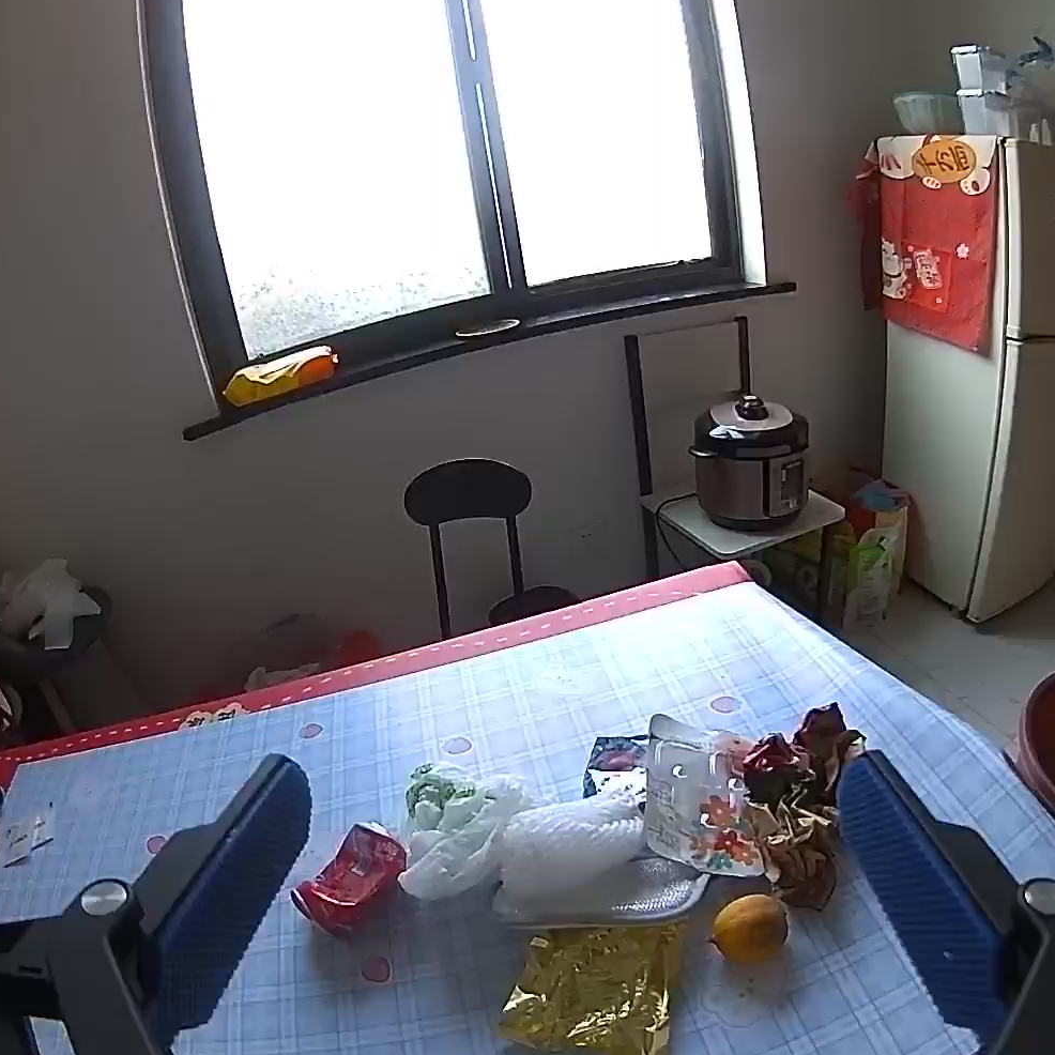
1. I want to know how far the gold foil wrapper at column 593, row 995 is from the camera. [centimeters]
Roughly 39.0 centimeters.
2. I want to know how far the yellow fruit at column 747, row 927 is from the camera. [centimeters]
Roughly 39.3 centimeters.
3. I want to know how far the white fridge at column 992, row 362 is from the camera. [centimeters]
Roughly 135.6 centimeters.
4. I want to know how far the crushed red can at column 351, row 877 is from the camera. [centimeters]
Roughly 48.0 centimeters.
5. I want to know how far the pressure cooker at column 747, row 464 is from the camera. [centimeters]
Roughly 140.6 centimeters.
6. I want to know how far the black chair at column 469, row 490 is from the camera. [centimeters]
Roughly 121.7 centimeters.
